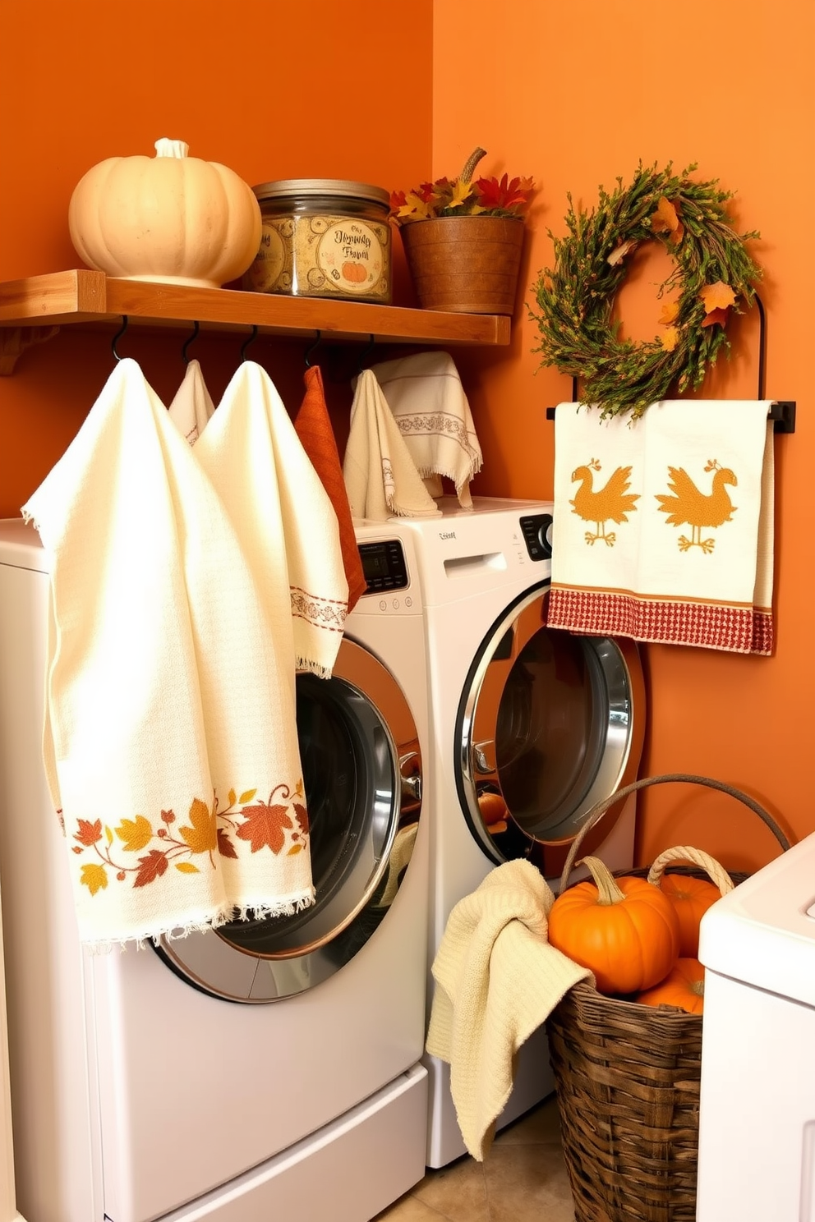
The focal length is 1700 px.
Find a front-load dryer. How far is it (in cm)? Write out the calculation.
Pixel: (513, 737)
Endpoints: (504, 1123), (513, 503)
Span in pixels = sqrt((513 - 504)^2 + (1123 - 503)^2) = 620 px
Real span: about 94.3 cm
Distance = focal length * real span / span in pixels = 1700 * 94.3 / 620 = 258.6 cm
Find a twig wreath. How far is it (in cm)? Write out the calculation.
Pixel: (604, 275)
Endpoints: (582, 400), (714, 180)
Span in pixels = sqrt((714 - 582)^2 + (400 - 180)^2) = 257 px
Real span: about 38.4 cm
Distance = focal length * real span / span in pixels = 1700 * 38.4 / 257 = 254.0 cm
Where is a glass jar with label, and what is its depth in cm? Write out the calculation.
Pixel: (323, 240)
Endpoints: (262, 232), (390, 248)
Span in pixels = sqrt((390 - 262)^2 + (248 - 232)^2) = 129 px
Real span: about 19.1 cm
Distance = focal length * real span / span in pixels = 1700 * 19.1 / 129 = 251.7 cm
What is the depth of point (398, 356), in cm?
289.0
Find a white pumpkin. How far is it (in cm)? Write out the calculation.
Pixel: (167, 218)
Endpoints: (69, 208), (260, 230)
Span in pixels = sqrt((260 - 69)^2 + (230 - 208)^2) = 192 px
Real span: about 25.8 cm
Distance = focal length * real span / span in pixels = 1700 * 25.8 / 192 = 228.4 cm
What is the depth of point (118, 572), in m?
2.02
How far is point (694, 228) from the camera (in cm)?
248.9
